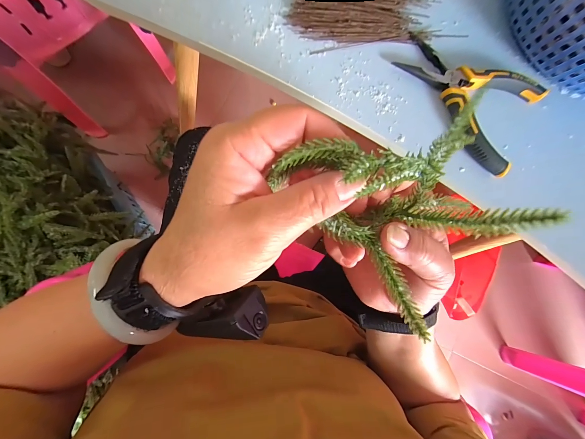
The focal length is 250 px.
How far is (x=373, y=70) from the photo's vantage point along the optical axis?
24.7cm

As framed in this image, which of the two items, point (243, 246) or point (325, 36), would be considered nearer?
point (243, 246)

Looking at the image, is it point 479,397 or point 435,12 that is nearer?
point 435,12

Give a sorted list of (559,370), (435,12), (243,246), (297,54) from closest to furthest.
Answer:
1. (243,246)
2. (297,54)
3. (435,12)
4. (559,370)

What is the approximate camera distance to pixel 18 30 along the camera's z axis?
50.9cm

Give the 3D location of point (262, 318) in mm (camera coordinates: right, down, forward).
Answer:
(-20, 68, 173)

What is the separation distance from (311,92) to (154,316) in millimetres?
218

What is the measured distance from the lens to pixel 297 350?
247 millimetres

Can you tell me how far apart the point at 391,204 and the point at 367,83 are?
14.7cm

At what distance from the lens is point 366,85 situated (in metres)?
0.245

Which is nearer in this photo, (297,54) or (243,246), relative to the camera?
(243,246)

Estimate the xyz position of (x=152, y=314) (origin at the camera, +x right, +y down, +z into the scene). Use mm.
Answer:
(-73, 50, 133)

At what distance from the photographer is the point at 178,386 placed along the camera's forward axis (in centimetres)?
19.5

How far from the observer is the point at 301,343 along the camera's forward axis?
289mm

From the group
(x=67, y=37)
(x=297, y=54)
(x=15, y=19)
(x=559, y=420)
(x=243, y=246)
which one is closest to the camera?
(x=243, y=246)

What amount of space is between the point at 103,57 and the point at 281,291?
1.089 meters

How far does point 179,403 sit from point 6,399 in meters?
0.106

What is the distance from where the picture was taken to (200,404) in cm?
18.4

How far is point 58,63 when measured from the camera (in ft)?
2.649

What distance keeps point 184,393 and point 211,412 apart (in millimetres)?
27

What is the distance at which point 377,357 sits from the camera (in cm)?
27.4

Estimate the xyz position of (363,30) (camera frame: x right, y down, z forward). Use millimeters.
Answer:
(68, -183, 244)

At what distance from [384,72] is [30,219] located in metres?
0.538
